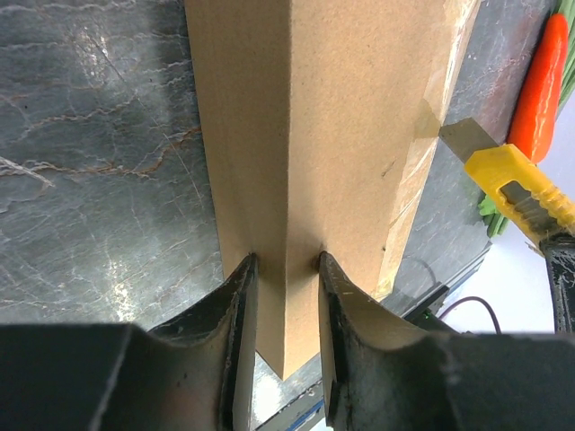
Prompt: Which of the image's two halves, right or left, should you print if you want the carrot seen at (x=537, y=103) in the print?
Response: Right.

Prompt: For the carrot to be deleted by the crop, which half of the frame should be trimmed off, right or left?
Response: Right.

